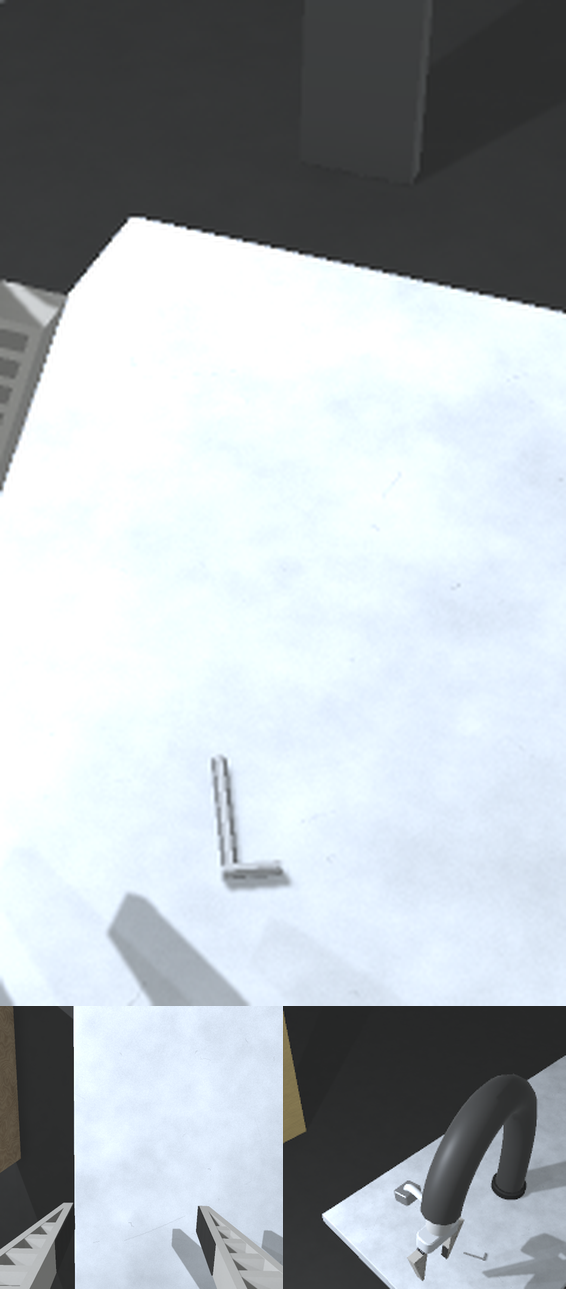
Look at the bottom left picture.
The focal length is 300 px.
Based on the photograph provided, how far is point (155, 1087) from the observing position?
0.749ft

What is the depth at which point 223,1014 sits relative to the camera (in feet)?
0.704

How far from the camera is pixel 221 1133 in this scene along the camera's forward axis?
236mm

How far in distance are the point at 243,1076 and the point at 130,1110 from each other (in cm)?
9.0

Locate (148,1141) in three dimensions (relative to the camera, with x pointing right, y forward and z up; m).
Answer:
(0.006, 0.239, 0.004)

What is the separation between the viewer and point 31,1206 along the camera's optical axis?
0.965 metres

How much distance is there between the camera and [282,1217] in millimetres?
253

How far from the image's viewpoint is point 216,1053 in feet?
0.727

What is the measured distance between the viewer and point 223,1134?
0.776 ft

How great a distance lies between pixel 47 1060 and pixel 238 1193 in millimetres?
755

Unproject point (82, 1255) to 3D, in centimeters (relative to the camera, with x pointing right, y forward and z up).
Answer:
(-5.3, 26.5, -9.6)

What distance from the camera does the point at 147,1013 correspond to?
21.5 centimetres

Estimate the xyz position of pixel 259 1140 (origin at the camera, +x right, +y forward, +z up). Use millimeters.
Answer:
(94, 237, 6)

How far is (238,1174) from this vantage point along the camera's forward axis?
0.244m
